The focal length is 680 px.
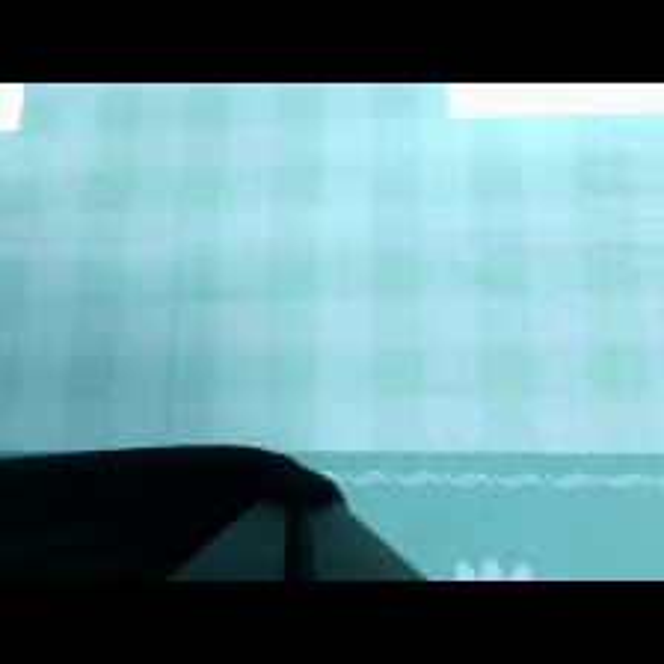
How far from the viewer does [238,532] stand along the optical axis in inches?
5.96

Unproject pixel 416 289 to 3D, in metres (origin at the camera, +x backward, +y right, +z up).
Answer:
(-0.535, 0.101, 0.063)

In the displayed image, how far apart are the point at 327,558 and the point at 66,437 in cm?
43.5

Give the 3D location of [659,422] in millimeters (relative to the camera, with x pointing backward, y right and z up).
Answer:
(-490, 267, -38)

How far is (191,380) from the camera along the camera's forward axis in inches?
21.10

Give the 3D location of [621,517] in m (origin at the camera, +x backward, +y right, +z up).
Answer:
(-0.478, 0.233, -0.104)

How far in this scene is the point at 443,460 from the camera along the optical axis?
19.56 inches

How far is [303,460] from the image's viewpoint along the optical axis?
0.511 metres

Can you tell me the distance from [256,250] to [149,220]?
96 mm

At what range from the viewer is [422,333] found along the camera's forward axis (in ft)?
1.719

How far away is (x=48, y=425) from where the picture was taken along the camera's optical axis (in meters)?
0.540

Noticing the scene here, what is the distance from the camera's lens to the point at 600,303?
51.5 cm

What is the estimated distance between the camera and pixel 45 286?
56.8 centimetres

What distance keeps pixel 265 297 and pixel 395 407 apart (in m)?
0.137

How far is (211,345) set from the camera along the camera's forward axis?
0.542 metres

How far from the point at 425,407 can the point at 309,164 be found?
0.748 ft

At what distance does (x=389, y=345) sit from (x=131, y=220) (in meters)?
0.242

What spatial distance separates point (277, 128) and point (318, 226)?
0.100 metres
